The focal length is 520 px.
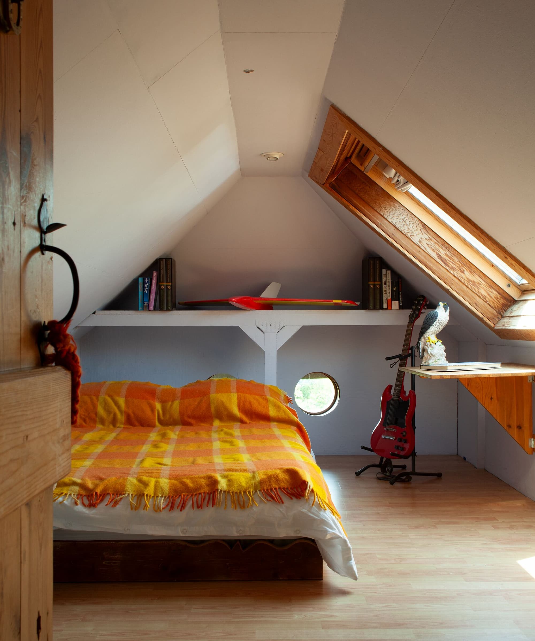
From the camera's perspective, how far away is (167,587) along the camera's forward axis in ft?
7.35

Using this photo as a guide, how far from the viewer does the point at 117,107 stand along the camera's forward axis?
68.7 inches

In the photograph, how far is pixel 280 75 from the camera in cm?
233

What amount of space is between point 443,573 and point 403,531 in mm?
465

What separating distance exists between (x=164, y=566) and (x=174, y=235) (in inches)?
96.2

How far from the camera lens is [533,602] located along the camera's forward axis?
6.99 feet

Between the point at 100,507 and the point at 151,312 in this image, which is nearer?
the point at 100,507

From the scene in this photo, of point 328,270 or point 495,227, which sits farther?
point 328,270

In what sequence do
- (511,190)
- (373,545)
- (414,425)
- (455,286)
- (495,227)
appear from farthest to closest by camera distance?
1. (414,425)
2. (455,286)
3. (373,545)
4. (495,227)
5. (511,190)

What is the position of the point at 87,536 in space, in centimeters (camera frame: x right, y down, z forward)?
(-77, 93, 223)

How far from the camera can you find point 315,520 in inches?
85.4

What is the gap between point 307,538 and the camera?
7.53 ft

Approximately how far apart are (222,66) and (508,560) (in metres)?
2.61

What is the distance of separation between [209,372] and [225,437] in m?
1.47

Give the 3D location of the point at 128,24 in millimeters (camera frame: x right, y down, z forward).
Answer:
(-389, -829, 1452)

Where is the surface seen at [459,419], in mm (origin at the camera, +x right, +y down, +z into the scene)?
(1647, 850, 4469)

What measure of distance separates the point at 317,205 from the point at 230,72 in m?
2.12

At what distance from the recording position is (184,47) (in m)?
1.80

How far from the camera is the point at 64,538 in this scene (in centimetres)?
224

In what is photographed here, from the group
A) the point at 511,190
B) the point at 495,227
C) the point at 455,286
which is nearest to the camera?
the point at 511,190

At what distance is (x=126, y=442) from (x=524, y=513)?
237cm

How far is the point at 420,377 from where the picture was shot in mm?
4555

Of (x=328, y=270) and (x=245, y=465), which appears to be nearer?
(x=245, y=465)
